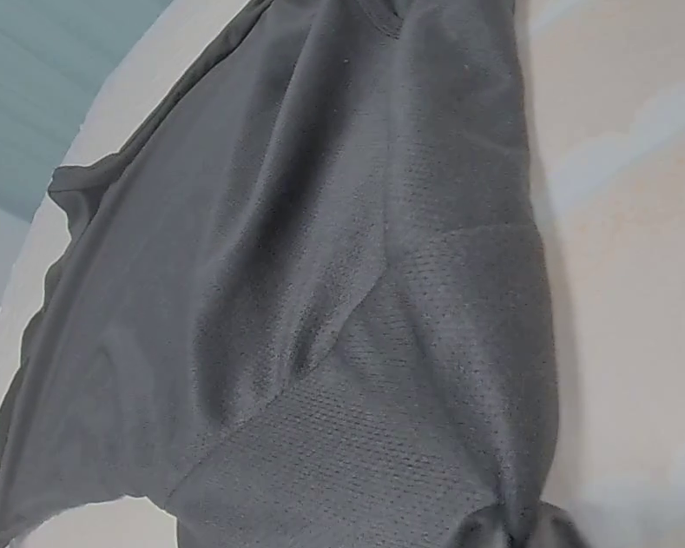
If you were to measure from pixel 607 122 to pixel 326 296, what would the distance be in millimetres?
95

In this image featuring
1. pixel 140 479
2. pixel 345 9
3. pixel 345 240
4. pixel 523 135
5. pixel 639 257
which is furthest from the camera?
pixel 345 9

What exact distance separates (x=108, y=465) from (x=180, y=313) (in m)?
0.081

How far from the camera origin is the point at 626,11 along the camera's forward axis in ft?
0.367

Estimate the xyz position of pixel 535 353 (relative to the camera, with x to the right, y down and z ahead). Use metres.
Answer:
(0.039, 0.017, 0.086)

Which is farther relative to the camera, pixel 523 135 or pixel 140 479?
pixel 140 479

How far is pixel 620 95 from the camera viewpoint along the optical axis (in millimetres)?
102

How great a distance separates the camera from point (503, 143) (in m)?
0.113

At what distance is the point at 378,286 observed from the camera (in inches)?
4.78

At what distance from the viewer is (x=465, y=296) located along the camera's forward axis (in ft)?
0.295

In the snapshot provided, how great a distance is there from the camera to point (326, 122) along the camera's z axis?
7.24 inches

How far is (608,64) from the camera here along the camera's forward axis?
4.28 inches

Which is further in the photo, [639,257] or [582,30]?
[582,30]

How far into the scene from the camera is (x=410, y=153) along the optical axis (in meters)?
0.111

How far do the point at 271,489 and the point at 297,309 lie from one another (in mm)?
54

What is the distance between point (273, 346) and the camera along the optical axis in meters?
0.146

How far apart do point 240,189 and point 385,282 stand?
10.8 centimetres

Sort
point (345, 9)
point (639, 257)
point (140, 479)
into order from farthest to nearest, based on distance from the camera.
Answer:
point (345, 9) > point (140, 479) > point (639, 257)

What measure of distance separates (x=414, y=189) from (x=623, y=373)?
0.208 ft

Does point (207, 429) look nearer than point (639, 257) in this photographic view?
No

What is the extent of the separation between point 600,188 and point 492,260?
0.118ft

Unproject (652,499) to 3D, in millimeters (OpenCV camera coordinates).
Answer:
(57, 45, 67)

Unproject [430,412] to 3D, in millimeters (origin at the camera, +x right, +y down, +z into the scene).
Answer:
(18, 31, 97)
